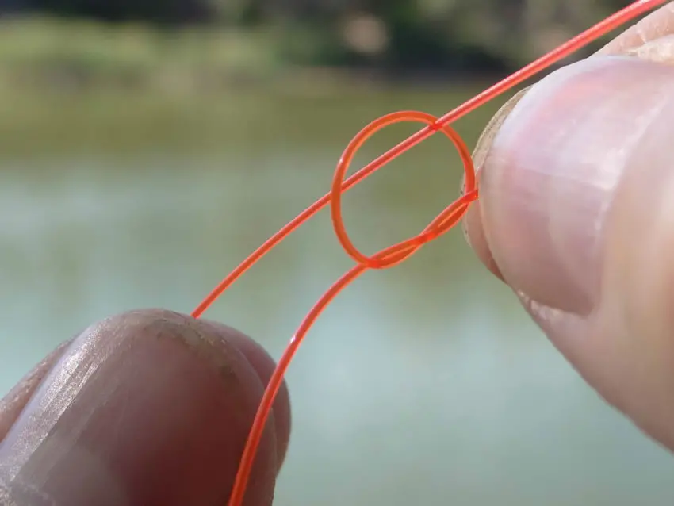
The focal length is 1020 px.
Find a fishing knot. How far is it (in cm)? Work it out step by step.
Pixel: (434, 225)
Edges: (360, 263), (439, 125)
Size in pixels = sqrt((439 - 360)**2 + (263 - 125)**2) = 159 px
Actual size ~ 1.2 cm
Distance = focal length * actual size / size in pixels = 1020 * 1.2 / 159 = 7.7 cm
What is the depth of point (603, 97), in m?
0.067
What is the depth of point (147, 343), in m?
0.074
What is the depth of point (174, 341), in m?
0.075
